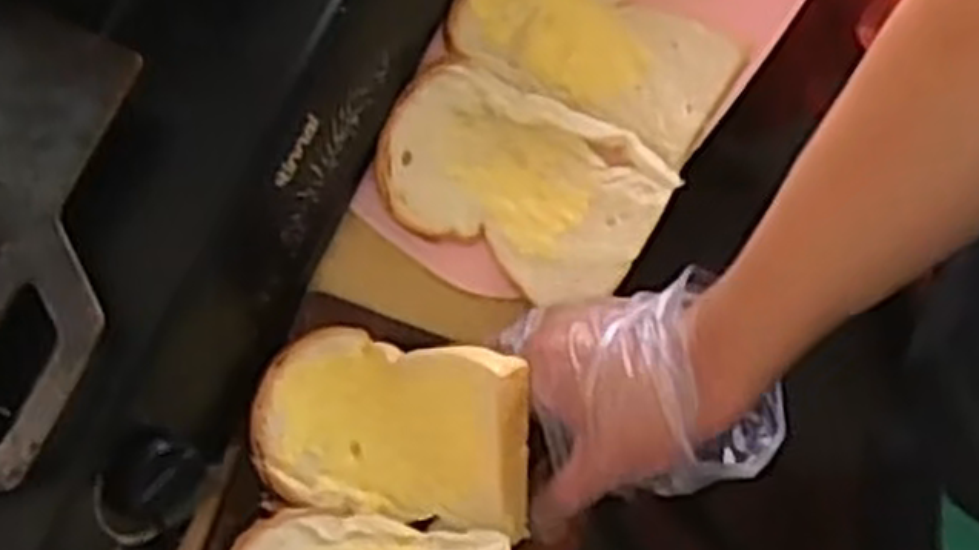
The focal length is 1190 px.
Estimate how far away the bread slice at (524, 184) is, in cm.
64.4
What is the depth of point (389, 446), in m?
0.562
